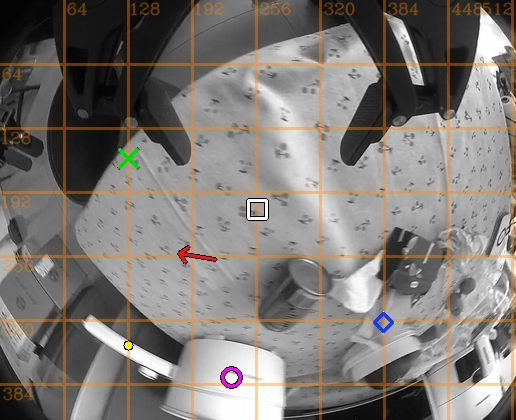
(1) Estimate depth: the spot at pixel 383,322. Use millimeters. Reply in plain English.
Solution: Roughly 192 mm.
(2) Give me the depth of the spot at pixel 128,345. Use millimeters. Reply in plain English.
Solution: Depth: 241 mm.
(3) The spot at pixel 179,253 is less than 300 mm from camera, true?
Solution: yep
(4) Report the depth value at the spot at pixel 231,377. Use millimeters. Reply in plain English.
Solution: The depth is 229 mm.
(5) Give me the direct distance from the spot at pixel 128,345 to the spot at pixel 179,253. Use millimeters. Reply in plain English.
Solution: Approximately 247 mm.
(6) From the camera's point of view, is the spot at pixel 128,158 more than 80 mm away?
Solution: yep
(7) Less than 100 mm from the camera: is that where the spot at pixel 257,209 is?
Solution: nope
